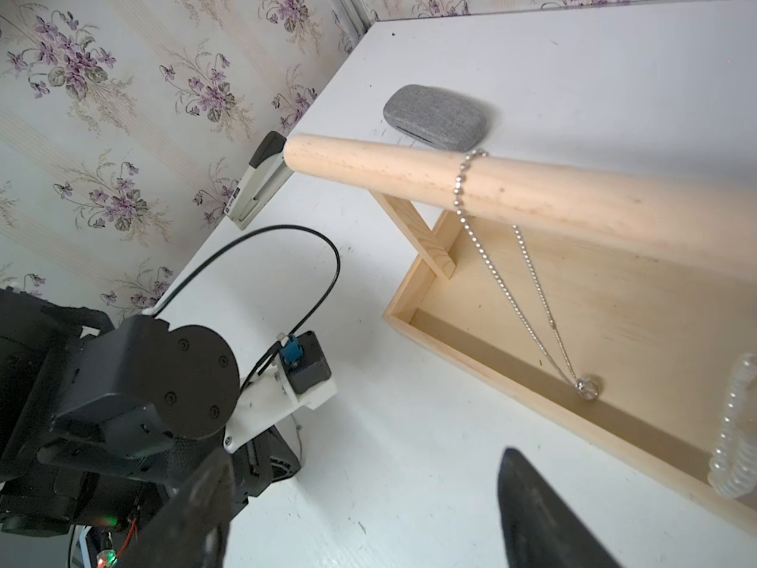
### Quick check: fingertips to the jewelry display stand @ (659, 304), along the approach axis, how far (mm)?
186mm in the pointing direction.

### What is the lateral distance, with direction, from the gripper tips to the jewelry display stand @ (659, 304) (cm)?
I'd say 22.3cm to the right.

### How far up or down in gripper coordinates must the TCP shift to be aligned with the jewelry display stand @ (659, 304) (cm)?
It's 8.4cm down.

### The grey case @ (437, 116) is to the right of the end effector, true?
yes

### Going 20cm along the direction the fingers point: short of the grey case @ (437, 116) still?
yes

